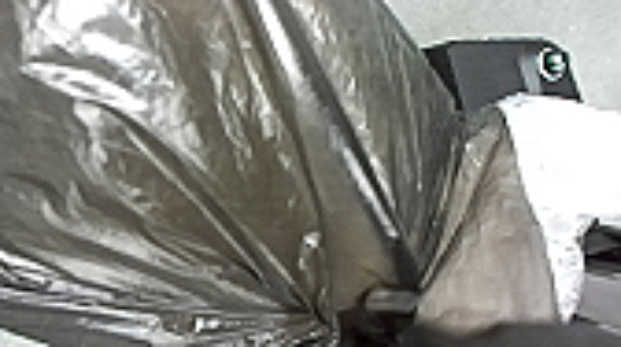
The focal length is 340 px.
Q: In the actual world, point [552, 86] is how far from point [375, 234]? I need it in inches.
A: 23.0 in.
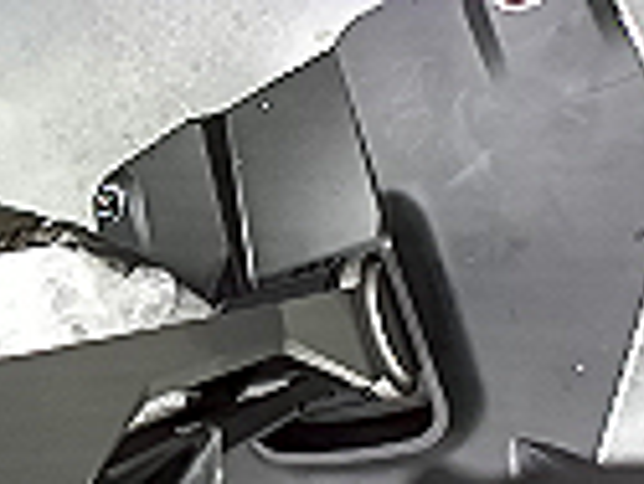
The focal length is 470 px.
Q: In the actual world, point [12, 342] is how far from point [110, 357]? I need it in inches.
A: 6.3 in.
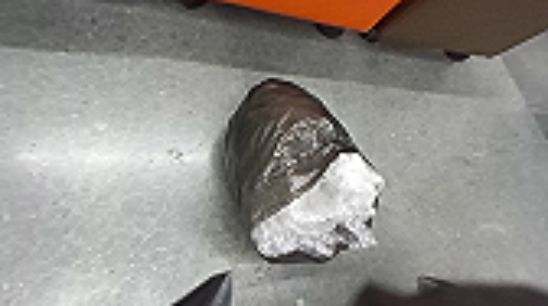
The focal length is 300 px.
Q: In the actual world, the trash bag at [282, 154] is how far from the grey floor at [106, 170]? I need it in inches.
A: 14.7 in.
